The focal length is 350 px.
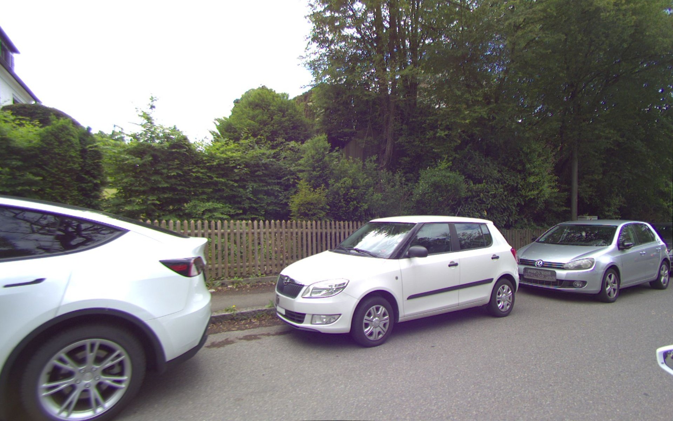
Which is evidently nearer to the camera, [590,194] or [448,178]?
[448,178]

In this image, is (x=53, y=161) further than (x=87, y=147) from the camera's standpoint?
No

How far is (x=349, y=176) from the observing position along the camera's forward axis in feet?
25.6

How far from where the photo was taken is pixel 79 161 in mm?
6600

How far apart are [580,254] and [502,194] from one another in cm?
532

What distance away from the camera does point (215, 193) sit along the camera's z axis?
774 cm

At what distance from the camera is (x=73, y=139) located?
653 centimetres

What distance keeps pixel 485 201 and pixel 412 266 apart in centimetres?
675

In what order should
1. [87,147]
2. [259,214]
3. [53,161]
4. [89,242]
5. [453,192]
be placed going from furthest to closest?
1. [453,192]
2. [259,214]
3. [87,147]
4. [53,161]
5. [89,242]

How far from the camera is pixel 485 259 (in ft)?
16.6

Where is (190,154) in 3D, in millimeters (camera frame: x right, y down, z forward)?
(-3215, -1203, 7448)

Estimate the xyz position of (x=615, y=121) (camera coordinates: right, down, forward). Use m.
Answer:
(9.01, -2.88, 11.26)

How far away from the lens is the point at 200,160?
7605mm

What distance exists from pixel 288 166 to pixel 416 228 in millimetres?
4914

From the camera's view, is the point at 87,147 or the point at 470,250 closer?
the point at 470,250

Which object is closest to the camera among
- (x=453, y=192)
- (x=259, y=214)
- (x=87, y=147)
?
(x=87, y=147)

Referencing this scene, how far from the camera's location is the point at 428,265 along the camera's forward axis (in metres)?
4.47

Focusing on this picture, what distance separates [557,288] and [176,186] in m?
7.73

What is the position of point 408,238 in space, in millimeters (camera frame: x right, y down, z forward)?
(902, 315, 4459)

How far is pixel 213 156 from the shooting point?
7.73 metres

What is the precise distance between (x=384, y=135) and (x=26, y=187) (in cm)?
794

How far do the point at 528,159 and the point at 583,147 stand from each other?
2.46 metres

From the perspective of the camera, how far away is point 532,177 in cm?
1036
